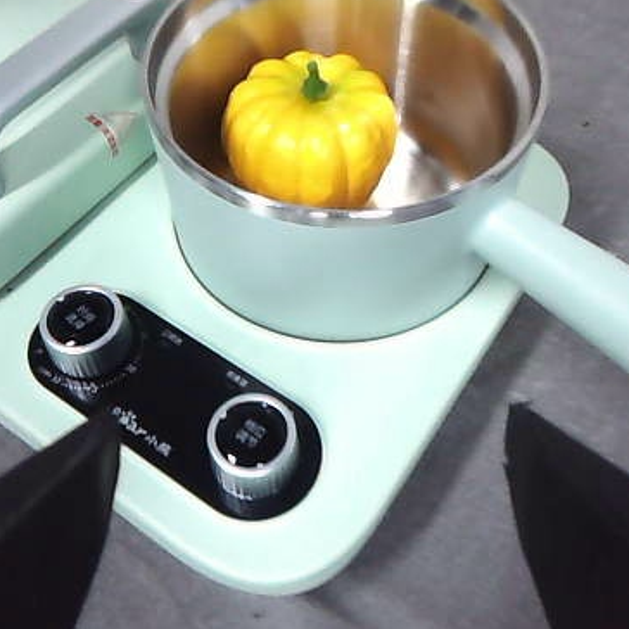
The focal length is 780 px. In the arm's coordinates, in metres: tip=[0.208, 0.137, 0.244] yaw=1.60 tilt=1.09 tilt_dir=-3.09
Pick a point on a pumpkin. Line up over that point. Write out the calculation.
Pumpkin: pixel (310, 128)
Where the gripper would land: below the picture
Offset right in the picture ~ -0.005 m
Offset up in the picture ~ 0.199 m
Picture right, in the arm's axes = (cos(yaw), sin(yaw)) = (cos(1.60), sin(1.60)) = (-0.029, 1.000)
Picture up, in the arm's axes = (-sin(yaw), cos(yaw)) = (-1.000, -0.029)
Move = offset right * picture right + offset up * picture up = -0.005 * (-0.029, 1.000) + 0.199 * (-1.000, -0.029) = (-0.199, -0.011) m
Goal = tip + move = (0.208, 0.137) + (-0.199, -0.011) = (0.009, 0.126) m
Length of the move = sqrt((-0.199)**2 + (-0.011)**2) = 0.199 m
Already lined up (within 0.02 m)? 0.199 >= 0.02, so no
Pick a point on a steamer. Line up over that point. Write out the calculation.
Steamer: pixel (322, 266)
Where the gripper would land: below the picture
Offset right in the picture ~ -0.001 m
Offset up in the picture ~ 0.123 m
Picture right, in the arm's axes = (cos(yaw), sin(yaw)) = (cos(1.60), sin(1.60)) = (-0.029, 1.000)
Picture up, in the arm's axes = (-sin(yaw), cos(yaw)) = (-1.000, -0.029)
Move = offset right * picture right + offset up * picture up = -0.001 * (-0.029, 1.000) + 0.123 * (-1.000, -0.029) = (-0.123, -0.005) m
Goal = tip + move = (0.208, 0.137) + (-0.123, -0.005) = (0.085, 0.132) m
Length of the move = sqrt((-0.123)**2 + (-0.005)**2) = 0.123 m
Already lined up (within 0.02 m)? 0.123 >= 0.02, so no
